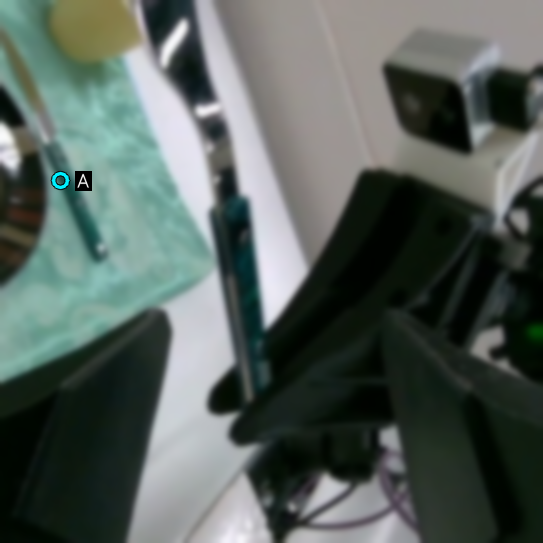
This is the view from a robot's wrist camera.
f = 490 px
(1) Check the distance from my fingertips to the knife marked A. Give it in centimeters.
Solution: About 36.7 centimetres
